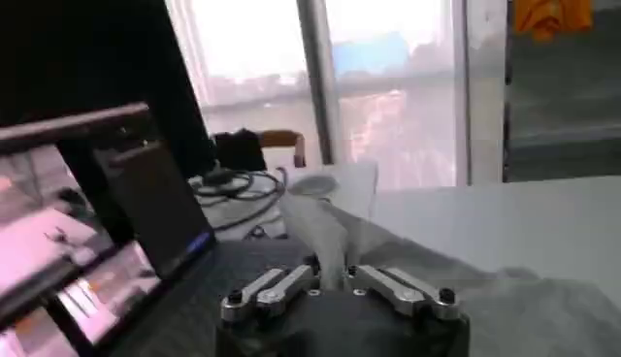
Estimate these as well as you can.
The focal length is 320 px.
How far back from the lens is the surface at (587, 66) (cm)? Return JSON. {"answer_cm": 121.8}
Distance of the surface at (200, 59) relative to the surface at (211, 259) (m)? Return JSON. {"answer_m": 1.720}
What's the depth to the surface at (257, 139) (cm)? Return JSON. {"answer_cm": 172.0}
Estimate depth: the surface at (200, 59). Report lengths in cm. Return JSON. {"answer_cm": 187.5}
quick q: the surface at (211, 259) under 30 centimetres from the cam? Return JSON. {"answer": false}
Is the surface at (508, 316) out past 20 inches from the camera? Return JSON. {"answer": false}
